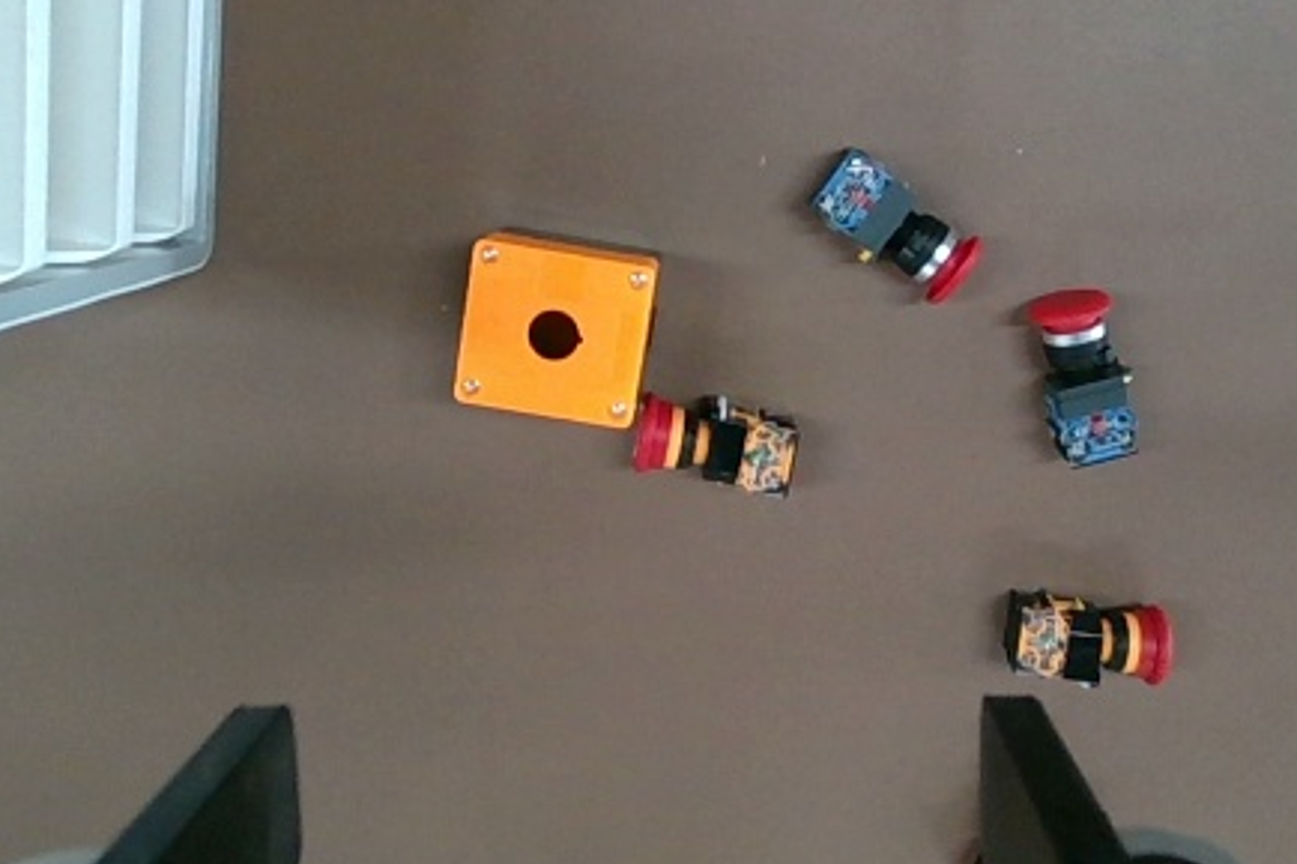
(1) Tell me the width of the orange box in the real world.
Solution: 7.9 centimeters
(2) For this image, determine the depth of the orange box.
Solution: 50.0 centimeters
